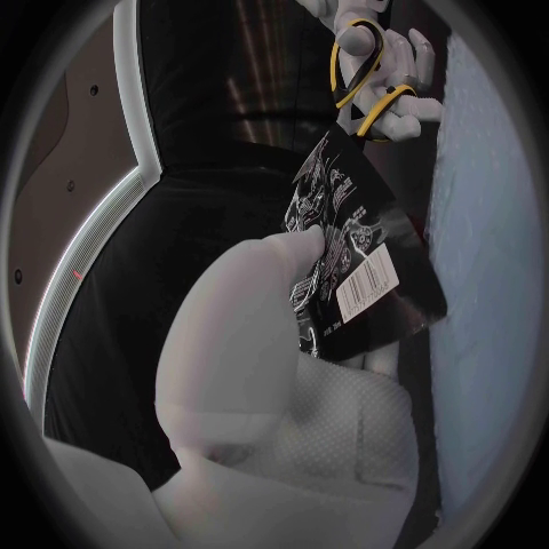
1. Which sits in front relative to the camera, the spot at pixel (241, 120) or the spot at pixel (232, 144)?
spot at pixel (241, 120)
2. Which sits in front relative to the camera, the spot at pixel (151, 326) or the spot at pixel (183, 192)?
spot at pixel (151, 326)
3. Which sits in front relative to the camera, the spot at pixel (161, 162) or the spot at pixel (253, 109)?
spot at pixel (253, 109)
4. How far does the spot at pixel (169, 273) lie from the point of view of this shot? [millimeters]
666
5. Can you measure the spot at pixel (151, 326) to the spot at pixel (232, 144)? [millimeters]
988
